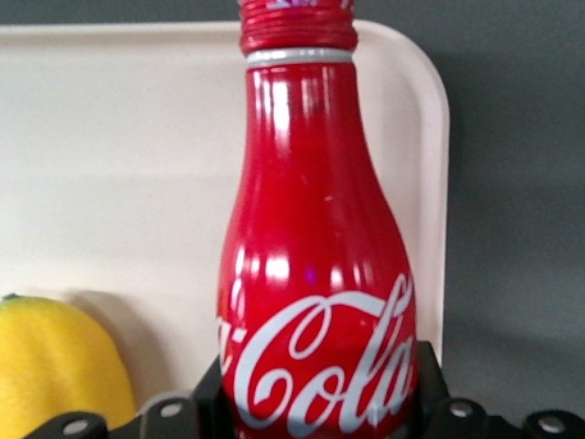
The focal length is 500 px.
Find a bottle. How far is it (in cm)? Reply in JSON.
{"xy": [318, 302], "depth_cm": 10.7}
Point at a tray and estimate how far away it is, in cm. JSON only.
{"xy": [90, 140], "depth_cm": 19.8}
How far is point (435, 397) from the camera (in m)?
0.114
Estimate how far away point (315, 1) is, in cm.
10.9
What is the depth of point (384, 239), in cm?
11.5
